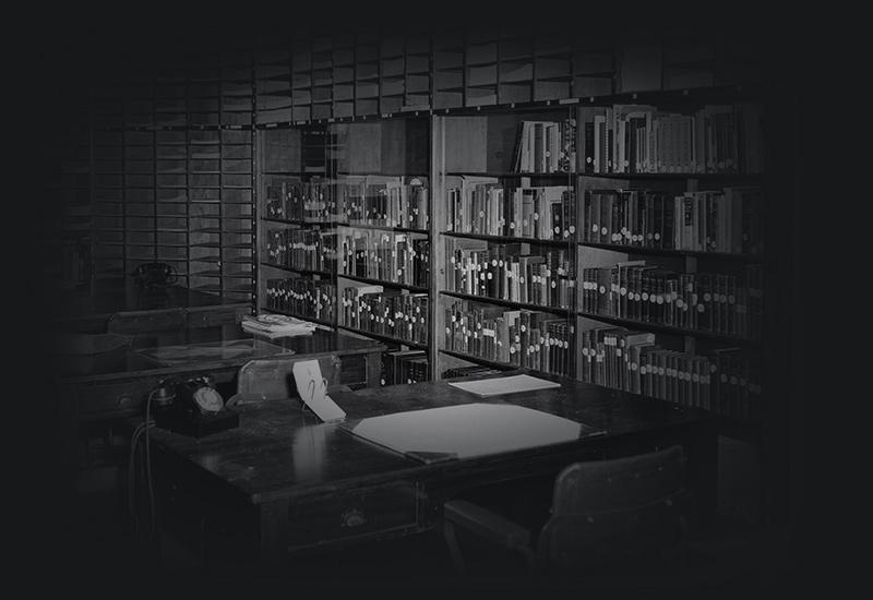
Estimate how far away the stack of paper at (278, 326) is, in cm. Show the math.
Edge pixels: (241, 326), (316, 326)
Actual span across the line of sight ≈ 37.5 cm
Apparent span = 316 - 241 = 75 px
Focal length ≈ 1060 px
Distance = focal length × actual span / apparent span = 1060 × 37.5 / 75 = 530.0 cm
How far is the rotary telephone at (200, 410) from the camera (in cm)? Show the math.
Edge pixels: (150, 414), (239, 414)
Actual span across the line of sight ≈ 26.4 cm
Apparent span = 239 - 150 = 89 px
Distance = focal length × actual span / apparent span = 1060 × 26.4 / 89 = 314.4 cm
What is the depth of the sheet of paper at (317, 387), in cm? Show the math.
Edge pixels: (299, 361), (331, 422)
Actual span across the line of sight ≈ 22.1 cm
Apparent span = √((331 - 299)² + (422 - 361)²) = 69 px
Distance = focal length × actual span / apparent span = 1060 × 22.1 / 69 = 339.5 cm
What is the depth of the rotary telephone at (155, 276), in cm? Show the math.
Edge pixels: (133, 275), (177, 275)
Actual span across the line of sight ≈ 29.4 cm
Apparent span = 177 - 133 = 44 px
Distance = focal length × actual span / apparent span = 1060 × 29.4 / 44 = 708.3 cm
